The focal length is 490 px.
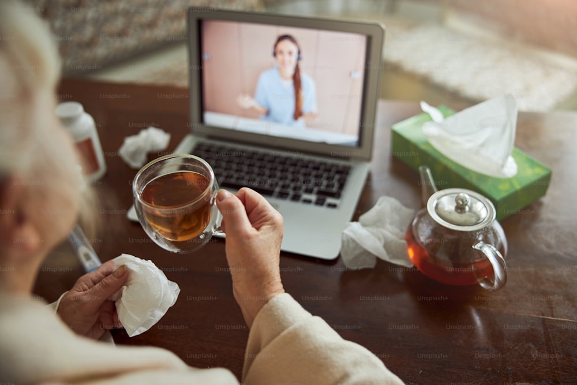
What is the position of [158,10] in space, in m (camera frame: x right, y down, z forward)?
(-0.64, -0.90, 2.44)

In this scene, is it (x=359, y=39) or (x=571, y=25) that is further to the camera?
(x=571, y=25)

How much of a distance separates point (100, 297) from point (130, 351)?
0.30m

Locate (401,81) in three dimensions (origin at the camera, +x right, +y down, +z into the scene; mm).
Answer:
(508, -499, 2217)

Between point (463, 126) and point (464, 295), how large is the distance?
0.39 m

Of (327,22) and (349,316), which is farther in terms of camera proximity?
(327,22)

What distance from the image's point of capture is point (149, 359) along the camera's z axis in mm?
529

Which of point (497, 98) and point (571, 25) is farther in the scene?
point (571, 25)

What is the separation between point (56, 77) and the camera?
45 cm

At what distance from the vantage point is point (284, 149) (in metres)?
1.20

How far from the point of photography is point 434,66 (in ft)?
6.83

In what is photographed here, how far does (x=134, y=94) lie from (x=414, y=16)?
203cm

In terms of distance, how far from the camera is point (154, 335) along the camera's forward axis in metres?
0.81

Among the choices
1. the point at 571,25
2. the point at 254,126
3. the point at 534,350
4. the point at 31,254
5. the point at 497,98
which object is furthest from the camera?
the point at 571,25

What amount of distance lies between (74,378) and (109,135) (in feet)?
2.95

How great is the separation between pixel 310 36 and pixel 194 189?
1.78 feet

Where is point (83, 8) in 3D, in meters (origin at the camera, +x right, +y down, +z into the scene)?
(-0.90, -0.81, 2.18)

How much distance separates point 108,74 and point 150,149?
4.77ft

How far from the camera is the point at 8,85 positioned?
403mm

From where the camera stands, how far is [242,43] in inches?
45.1

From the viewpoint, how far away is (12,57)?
40 cm

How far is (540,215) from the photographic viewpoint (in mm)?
996

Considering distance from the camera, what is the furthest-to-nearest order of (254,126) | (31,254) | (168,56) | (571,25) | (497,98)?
(168,56), (571,25), (254,126), (497,98), (31,254)
